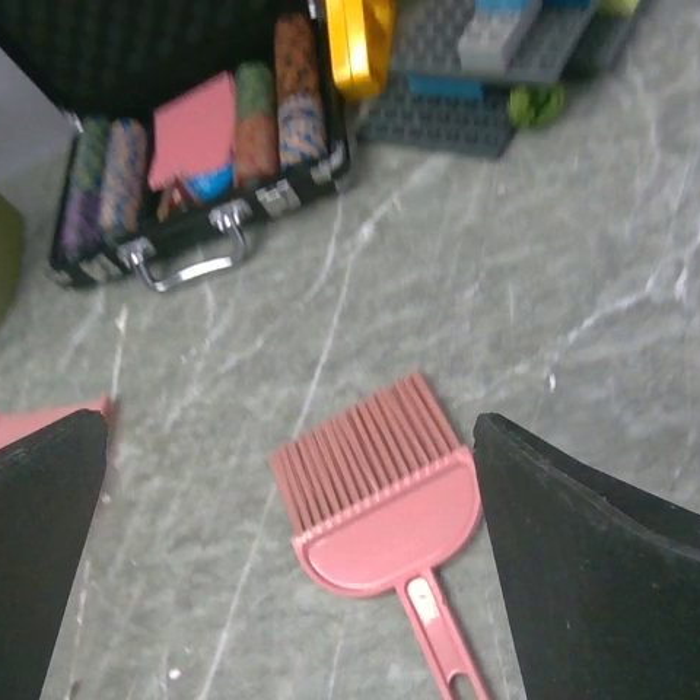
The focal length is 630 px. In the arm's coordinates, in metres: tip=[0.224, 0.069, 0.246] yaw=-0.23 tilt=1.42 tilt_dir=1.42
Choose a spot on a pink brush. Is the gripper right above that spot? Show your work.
Pink brush: at (378, 487)
Where the gripper would land: (502, 590)
Error right in the image ~ -0.064 m
Error up in the image ~ 0.063 m
Image right, in the arm's axes = (cos(yaw), sin(yaw)) = (cos(-0.23), sin(-0.23)) = (0.974, -0.228)
Image up, in the arm's axes = (-sin(yaw), cos(yaw)) = (0.228, 0.974)
Move = error right * image right + error up * image up = -0.064 * (0.974, -0.228) + 0.063 * (0.228, 0.974) = (-0.048, 0.076) m
Target = tip + move = (0.224, 0.069) + (-0.048, 0.076) = (0.176, 0.145) m
Distance to move = sqrt((-0.048)**2 + 0.076**2) = 0.090 m
Lined up (within 0.02 m)? 0.090 >= 0.02, so no
